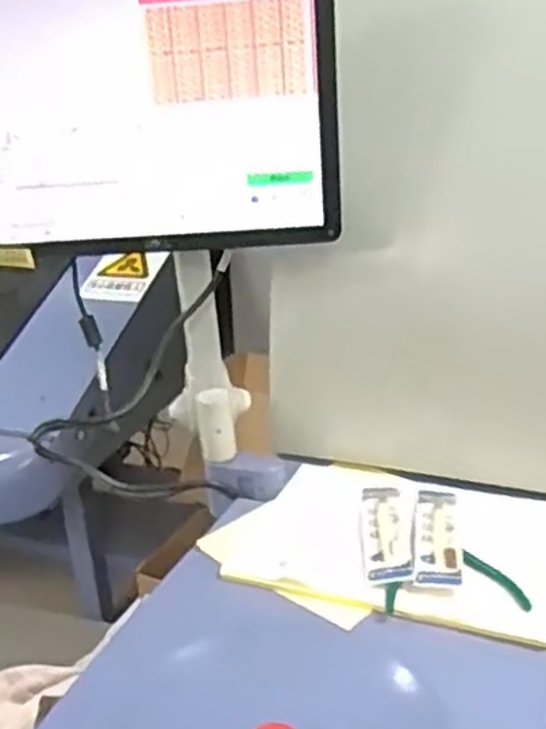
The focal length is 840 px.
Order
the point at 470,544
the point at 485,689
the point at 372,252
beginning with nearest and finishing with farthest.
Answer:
the point at 485,689 < the point at 470,544 < the point at 372,252

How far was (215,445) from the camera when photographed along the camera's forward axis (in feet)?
3.129

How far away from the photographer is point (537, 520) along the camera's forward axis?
86.7 centimetres

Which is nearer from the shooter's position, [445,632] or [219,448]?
[445,632]

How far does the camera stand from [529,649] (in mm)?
689

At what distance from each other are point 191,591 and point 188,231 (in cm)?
35.6

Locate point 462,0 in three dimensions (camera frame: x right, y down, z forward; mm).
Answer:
(203, -388, 915)

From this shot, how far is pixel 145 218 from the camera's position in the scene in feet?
2.775

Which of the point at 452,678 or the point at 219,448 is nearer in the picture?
the point at 452,678

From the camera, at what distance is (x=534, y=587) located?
757 millimetres

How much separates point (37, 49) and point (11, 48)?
25mm

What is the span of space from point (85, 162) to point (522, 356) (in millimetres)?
494

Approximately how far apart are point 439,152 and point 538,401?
0.285 metres

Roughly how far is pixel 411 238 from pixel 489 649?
0.436 m

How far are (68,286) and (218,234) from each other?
33.82 inches

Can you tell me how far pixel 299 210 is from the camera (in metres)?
0.835

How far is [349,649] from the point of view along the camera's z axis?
0.697m

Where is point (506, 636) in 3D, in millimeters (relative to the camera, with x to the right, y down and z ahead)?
(196, 229, 704)

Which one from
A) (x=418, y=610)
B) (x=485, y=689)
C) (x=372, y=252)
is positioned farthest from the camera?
(x=372, y=252)

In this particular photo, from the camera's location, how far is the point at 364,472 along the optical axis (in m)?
0.965

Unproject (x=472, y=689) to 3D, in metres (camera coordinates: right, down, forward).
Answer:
(0.155, 0.252, 0.645)

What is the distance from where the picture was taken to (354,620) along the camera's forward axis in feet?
2.395

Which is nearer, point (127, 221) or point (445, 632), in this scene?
point (445, 632)
